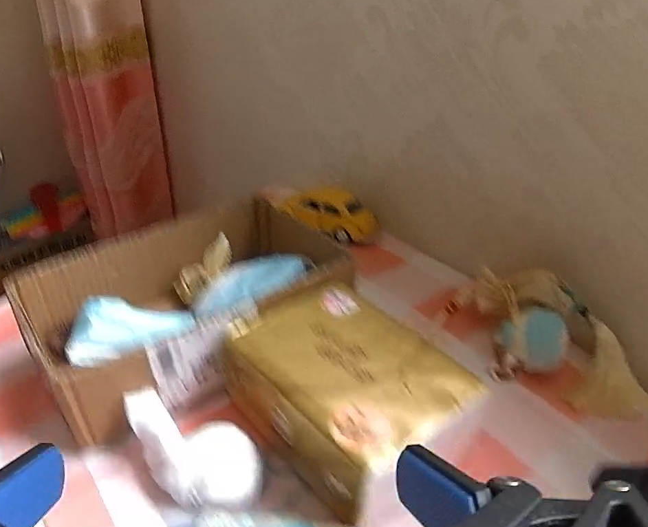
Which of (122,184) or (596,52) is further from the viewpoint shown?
(122,184)

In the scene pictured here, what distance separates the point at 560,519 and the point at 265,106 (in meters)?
0.624

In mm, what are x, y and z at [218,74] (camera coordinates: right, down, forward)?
(-143, -277, 699)

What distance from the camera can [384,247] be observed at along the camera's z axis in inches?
20.37

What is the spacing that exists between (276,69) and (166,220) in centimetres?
47.1

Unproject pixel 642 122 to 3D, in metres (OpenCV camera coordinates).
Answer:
(0.227, -0.104, 0.299)

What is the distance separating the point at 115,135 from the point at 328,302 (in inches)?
25.97

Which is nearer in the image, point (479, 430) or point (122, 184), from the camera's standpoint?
point (479, 430)

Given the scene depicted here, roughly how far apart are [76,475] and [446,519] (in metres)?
0.253

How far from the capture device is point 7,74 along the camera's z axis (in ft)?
3.191

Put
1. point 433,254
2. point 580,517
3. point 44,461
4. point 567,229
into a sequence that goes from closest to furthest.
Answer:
1. point 580,517
2. point 44,461
3. point 567,229
4. point 433,254

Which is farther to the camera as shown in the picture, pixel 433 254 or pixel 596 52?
pixel 433 254

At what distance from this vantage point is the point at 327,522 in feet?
0.818

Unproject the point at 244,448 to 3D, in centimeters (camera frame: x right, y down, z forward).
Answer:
(-4.1, 9.9, 26.1)

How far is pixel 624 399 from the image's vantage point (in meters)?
0.326

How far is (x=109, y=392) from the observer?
269mm

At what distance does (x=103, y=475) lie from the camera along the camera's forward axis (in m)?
0.270

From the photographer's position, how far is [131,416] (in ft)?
0.872

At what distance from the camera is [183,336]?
288mm

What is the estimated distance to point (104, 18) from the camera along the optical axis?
0.728 metres

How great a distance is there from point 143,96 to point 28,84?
42.6cm

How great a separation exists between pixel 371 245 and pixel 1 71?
997mm

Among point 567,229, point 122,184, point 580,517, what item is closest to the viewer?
point 580,517
